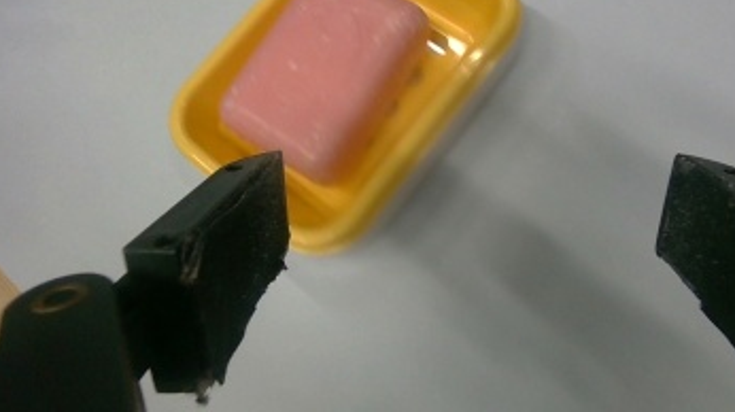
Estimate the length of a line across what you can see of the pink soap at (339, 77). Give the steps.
Physical size ≈ 5.6 cm
Edges: (268, 32), (390, 109)
Size in the image = √((390 - 268)² + (109 - 32)²) = 144 px
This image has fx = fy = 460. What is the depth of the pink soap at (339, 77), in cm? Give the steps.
Distance from the camera = focal length · physical size / size in the image = 460 · 5.6 / 144 = 17.9 cm
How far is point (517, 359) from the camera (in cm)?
17.2
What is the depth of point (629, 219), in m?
0.18
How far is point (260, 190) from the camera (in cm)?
8.4
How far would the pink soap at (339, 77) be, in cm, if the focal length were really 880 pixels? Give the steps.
Distance from the camera = focal length · physical size / size in the image = 880 · 5.6 / 144 = 34.2 cm
